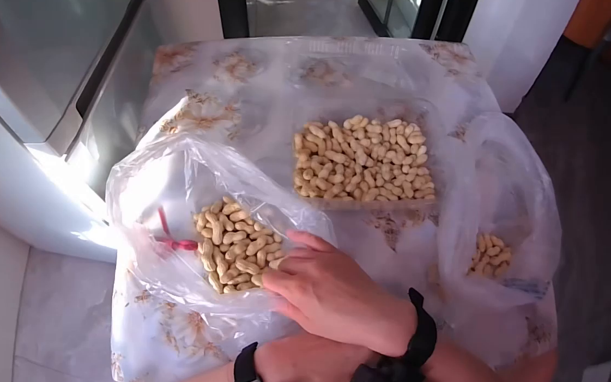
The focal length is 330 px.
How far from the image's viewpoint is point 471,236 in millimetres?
341

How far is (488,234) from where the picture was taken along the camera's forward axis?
1.396 ft

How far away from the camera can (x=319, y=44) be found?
57.1 centimetres

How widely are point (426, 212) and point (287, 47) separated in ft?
1.146

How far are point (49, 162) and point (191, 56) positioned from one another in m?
0.328

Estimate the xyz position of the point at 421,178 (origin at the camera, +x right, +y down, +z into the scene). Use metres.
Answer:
(0.158, -0.014, 0.435)

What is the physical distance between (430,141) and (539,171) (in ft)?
0.568

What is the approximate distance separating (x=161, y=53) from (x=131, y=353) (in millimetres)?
525

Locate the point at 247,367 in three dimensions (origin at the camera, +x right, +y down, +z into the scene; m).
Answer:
(-0.050, 0.176, 0.293)

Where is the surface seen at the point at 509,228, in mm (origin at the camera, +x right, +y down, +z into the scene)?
(317, 67, 444)

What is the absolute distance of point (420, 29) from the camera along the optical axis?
1.075 m

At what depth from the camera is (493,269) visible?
408 mm

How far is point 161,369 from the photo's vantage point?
332mm

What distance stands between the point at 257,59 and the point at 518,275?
1.780 feet

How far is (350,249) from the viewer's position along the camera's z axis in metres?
0.425

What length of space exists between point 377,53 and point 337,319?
480 millimetres

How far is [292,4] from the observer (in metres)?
1.569

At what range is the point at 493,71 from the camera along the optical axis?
1005 millimetres
